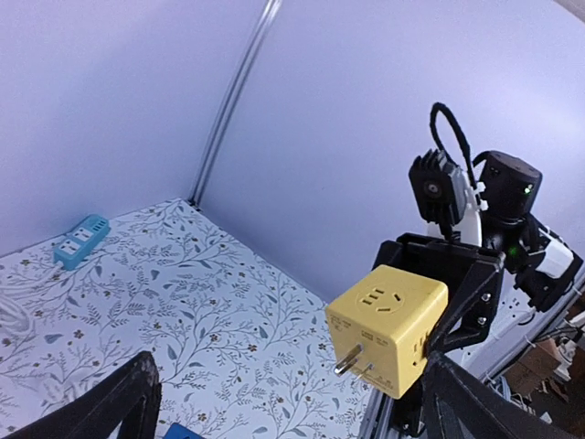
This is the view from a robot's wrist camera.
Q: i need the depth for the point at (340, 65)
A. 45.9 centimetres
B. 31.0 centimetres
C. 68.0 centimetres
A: C
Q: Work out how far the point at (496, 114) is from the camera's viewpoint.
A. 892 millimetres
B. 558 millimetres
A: B
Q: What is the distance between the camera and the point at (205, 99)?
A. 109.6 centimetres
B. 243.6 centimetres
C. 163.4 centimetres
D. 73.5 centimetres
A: D
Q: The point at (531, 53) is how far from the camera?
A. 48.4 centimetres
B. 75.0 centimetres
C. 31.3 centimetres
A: A
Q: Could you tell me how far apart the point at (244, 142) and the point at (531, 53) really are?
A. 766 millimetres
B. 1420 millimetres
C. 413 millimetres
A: A
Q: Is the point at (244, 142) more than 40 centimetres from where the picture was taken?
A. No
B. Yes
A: B
